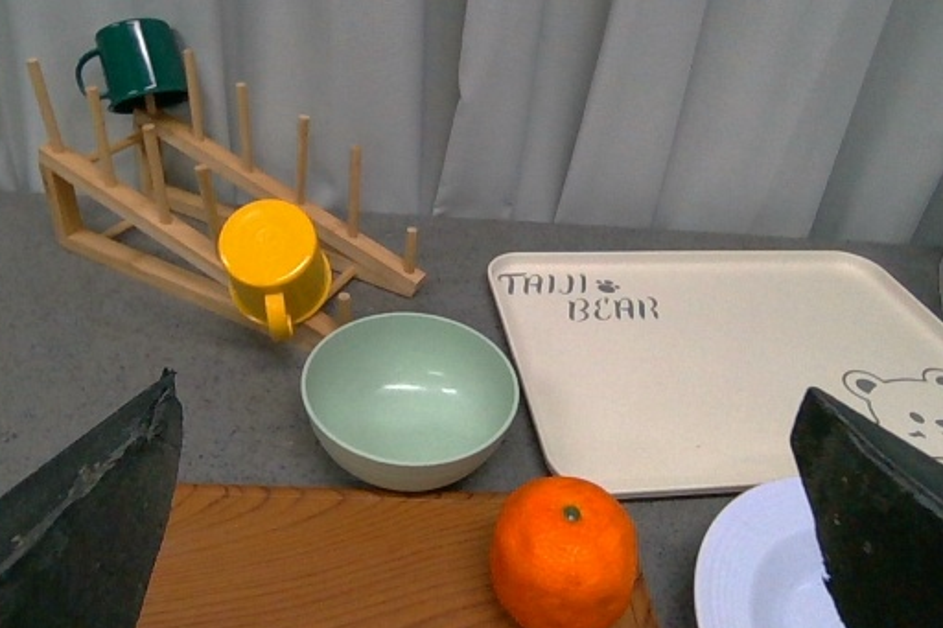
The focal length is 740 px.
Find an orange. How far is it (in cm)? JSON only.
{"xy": [564, 555], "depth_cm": 34.1}
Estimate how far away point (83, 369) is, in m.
0.533
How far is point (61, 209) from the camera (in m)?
0.643
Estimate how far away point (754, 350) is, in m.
0.600
